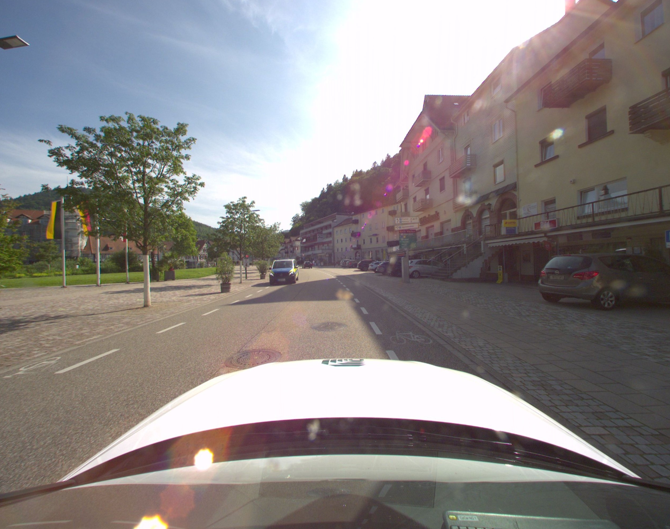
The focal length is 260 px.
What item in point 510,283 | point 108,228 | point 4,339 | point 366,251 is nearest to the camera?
point 4,339

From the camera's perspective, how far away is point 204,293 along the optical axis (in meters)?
15.0

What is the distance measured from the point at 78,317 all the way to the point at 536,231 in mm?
19528

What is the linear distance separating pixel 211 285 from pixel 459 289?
1730 cm

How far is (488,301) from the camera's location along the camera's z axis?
8.85m

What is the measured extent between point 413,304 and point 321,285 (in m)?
8.74

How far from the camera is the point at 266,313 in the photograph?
8.01 metres

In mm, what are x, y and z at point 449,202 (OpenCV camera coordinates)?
(12065, -6447, 26861)

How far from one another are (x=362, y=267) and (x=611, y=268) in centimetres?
3104

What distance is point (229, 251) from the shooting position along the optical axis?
20.9m

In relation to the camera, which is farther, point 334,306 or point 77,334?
point 334,306

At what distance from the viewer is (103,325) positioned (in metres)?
7.29

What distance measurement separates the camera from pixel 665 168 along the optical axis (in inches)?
392

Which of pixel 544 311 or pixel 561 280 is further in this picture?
pixel 561 280

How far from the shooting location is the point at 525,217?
45.9 feet

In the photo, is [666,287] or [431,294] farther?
[431,294]

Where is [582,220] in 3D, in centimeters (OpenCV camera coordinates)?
(1071, -187, 1094)

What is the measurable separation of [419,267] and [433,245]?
19.6 feet

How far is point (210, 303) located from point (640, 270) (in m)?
14.4

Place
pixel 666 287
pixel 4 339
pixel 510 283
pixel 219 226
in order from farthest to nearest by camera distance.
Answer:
pixel 219 226 → pixel 510 283 → pixel 666 287 → pixel 4 339

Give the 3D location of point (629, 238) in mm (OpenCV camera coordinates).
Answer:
(13060, -1151, 11198)

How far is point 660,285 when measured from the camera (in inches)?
276

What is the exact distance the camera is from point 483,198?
21.1m
